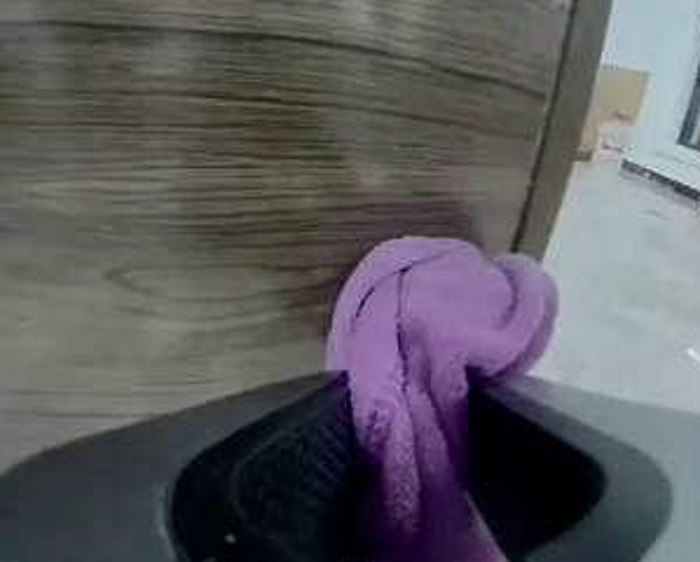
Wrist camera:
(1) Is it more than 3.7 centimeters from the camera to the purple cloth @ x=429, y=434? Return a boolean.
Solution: True
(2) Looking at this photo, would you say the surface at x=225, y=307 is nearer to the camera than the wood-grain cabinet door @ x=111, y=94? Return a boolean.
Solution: False
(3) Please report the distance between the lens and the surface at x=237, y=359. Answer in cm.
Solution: 12.6 centimeters
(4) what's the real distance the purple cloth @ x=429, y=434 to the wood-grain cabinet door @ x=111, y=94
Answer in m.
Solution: 0.111 meters
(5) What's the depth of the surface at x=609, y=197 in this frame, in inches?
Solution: 76.3 inches
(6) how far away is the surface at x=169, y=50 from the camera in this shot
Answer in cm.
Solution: 6.6 centimeters
